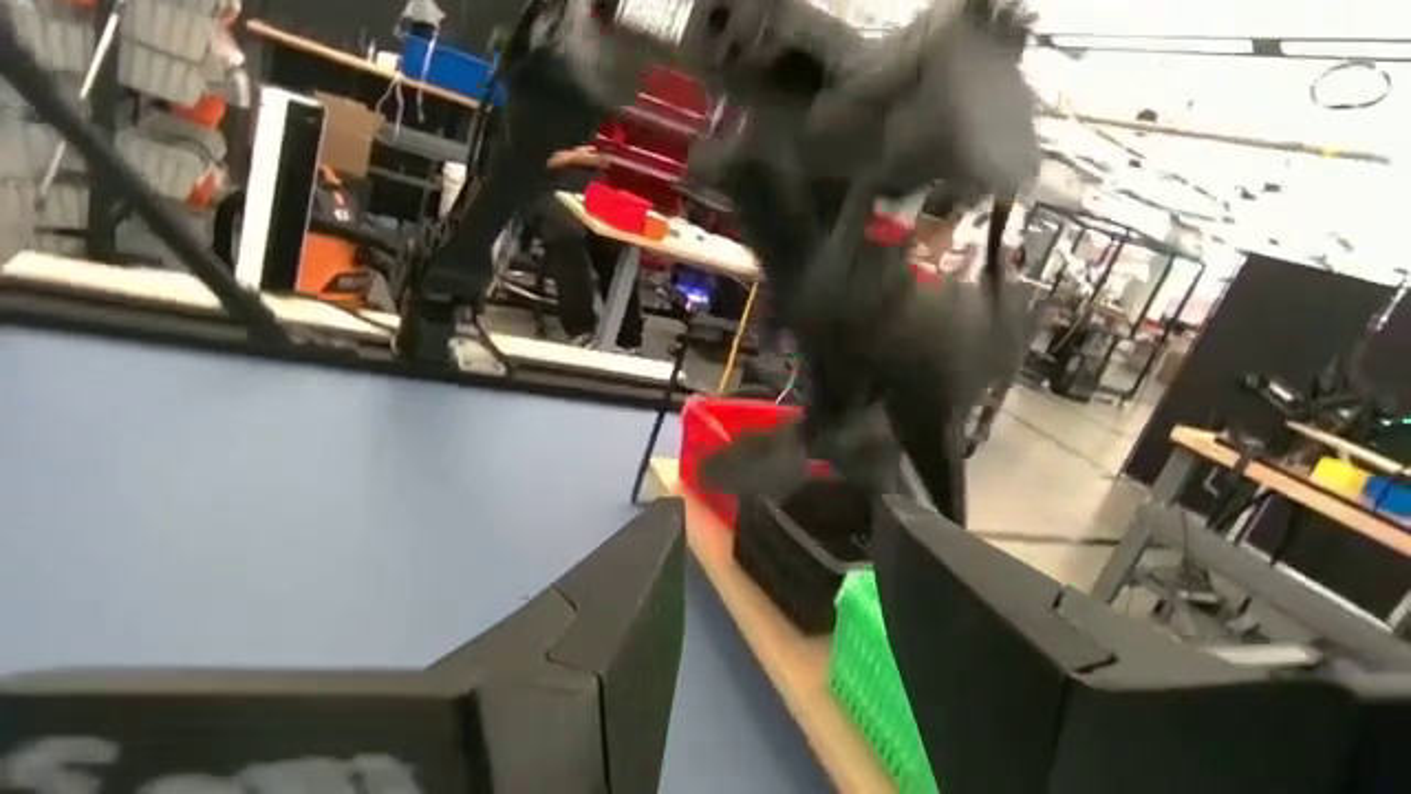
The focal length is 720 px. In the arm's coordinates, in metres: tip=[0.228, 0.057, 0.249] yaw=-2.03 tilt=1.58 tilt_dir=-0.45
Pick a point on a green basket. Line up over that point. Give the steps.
Green basket: at (865, 680)
Going straight down, the gripper lands: below the picture
Gap right in the picture ≈ 0.124 m
Gap up in the picture ≈ 0.203 m
Picture right, in the arm's axes = (cos(yaw), sin(yaw)) = (cos(-2.03), sin(-2.03)) = (-0.443, -0.896)
Picture up, in the arm's axes = (-sin(yaw), cos(yaw)) = (0.896, -0.443)
Move = gap right * picture right + gap up * picture up = 0.124 * (-0.443, -0.896) + 0.203 * (0.896, -0.443) = (0.127, -0.201) m
Goal = tip + move = (0.228, 0.057) + (0.127, -0.201) = (0.355, -0.144) m
Distance to move = sqrt(0.127^2 + (-0.201)^2) = 0.238 m
Lined up before moving (within 0.02 m)? 0.238 >= 0.02, so no
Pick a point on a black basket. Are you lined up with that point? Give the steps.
Black basket: at (801, 539)
Going straight down, the gripper lands: below the picture
Gap right in the picture ≈ 0.091 m
Gap up in the picture ≈ 0.286 m
Picture right, in the arm's axes = (cos(yaw), sin(yaw)) = (cos(-2.03), sin(-2.03)) = (-0.443, -0.896)
Picture up, in the arm's axes = (-sin(yaw), cos(yaw)) = (0.896, -0.443)
Move = gap right * picture right + gap up * picture up = 0.091 * (-0.443, -0.896) + 0.286 * (0.896, -0.443) = (0.216, -0.208) m
Goal = tip + move = (0.228, 0.057) + (0.216, -0.208) = (0.444, -0.151) m
Distance to move = sqrt(0.216^2 + (-0.208)^2) = 0.300 m
Lined up (within 0.02 m)? 0.300 >= 0.02, so no
